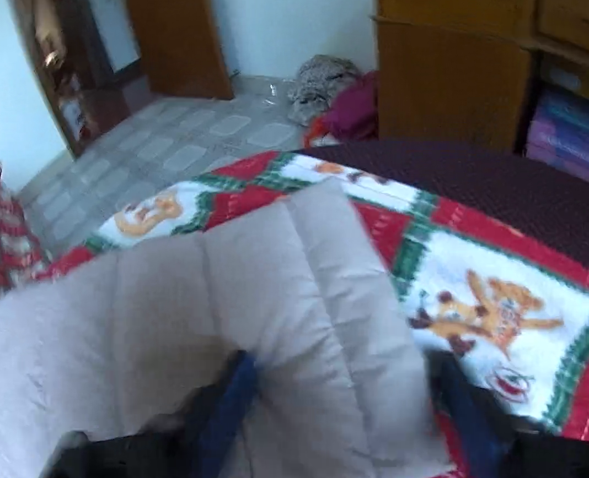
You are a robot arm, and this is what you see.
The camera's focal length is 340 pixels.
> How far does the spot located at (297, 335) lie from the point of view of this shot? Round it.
0.11 m
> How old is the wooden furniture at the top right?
Can't tell from a photo.
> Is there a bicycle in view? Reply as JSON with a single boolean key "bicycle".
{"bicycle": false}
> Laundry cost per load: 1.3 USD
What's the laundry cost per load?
1.3 USD
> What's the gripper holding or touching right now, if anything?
It looks to be gripping a light grey quilted piece of fabric.
